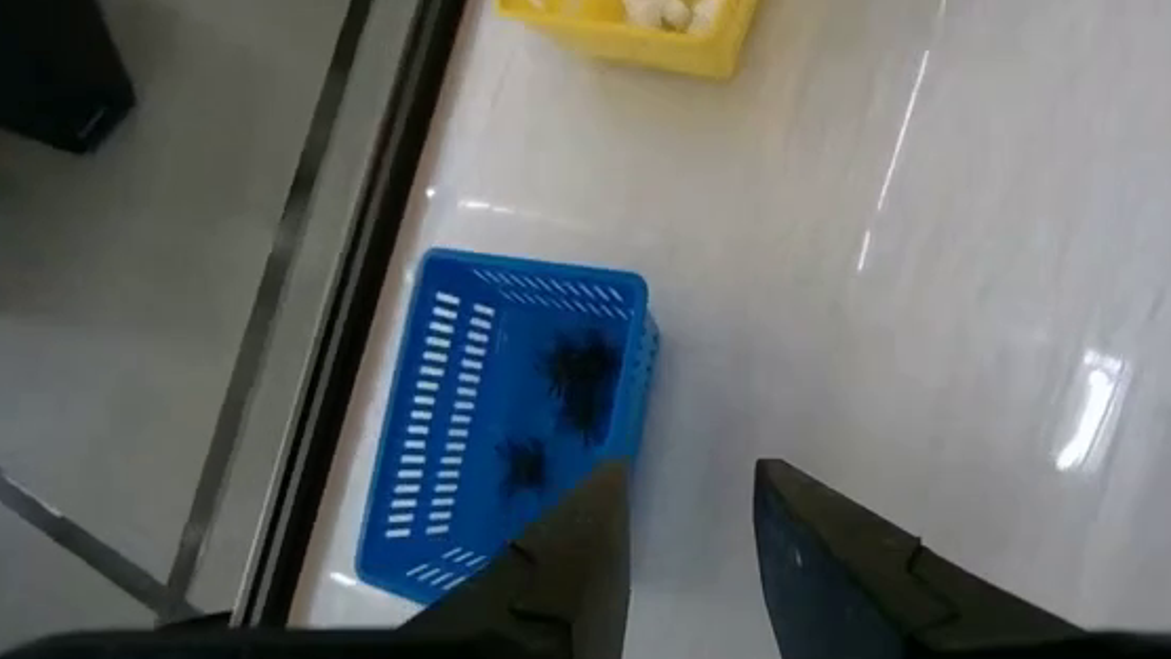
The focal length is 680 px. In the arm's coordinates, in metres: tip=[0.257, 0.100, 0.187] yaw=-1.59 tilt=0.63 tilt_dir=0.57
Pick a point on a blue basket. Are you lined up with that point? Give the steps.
Blue basket: at (504, 436)
Spot straight below the gripper: (831, 484)
Error right in the image ≈ -0.156 m
Error up in the image ≈ 0.024 m
Image right, in the arm's axes = (cos(yaw), sin(yaw)) = (cos(-1.59), sin(-1.59)) = (-0.019, -1.000)
Image up, in the arm's axes = (-sin(yaw), cos(yaw)) = (1.000, -0.019)
Move = error right × image right + error up × image up = -0.156 × (-0.019, -1.000) + 0.024 × (1.000, -0.019) = (0.027, 0.156) m
New position = tip + move = (0.257, 0.100) + (0.027, 0.156) = (0.284, 0.256) m
Length of the move = √(0.027² + 0.156²) = 0.158 m
Lined up (within 0.02 m)? 0.158 ≥ 0.02, so no
